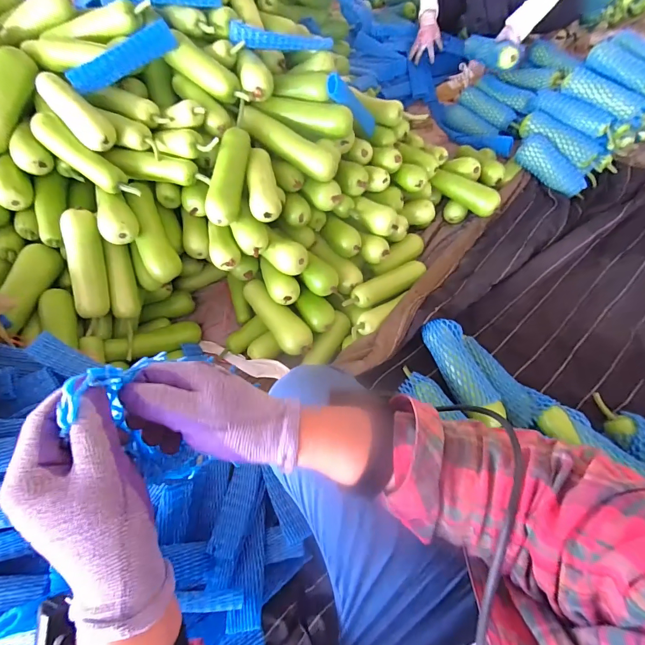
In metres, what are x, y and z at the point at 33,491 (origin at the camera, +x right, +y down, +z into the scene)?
(-0.163, 0.095, 0.209)

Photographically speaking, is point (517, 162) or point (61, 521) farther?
point (517, 162)

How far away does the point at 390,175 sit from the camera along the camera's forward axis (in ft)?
3.228

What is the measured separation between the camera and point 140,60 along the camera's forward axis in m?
0.792

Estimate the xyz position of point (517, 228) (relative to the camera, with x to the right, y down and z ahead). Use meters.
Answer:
(0.535, -0.257, 1.013)

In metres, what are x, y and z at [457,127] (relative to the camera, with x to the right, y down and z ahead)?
(0.461, -0.667, 1.265)

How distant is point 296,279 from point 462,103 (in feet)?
3.200

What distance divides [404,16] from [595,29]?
0.761 meters

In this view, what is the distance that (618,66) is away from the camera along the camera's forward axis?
1.002 m

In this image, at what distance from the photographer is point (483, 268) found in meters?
0.943

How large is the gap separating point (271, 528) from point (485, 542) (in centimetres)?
51.6

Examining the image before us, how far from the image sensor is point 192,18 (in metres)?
0.865

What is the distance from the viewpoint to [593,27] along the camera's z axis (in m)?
1.455

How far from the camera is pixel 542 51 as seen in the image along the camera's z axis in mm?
1239

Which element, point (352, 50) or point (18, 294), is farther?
point (352, 50)

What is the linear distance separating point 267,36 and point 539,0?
904mm

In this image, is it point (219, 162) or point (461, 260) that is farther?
point (461, 260)

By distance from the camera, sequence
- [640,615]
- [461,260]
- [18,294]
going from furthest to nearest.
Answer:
[461,260], [18,294], [640,615]

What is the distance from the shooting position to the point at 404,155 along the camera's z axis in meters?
1.040

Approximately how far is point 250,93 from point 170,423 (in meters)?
0.823

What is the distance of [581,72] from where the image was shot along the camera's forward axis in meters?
1.044

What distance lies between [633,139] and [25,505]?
5.220 ft

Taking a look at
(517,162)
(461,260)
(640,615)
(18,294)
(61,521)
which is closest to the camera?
(640,615)
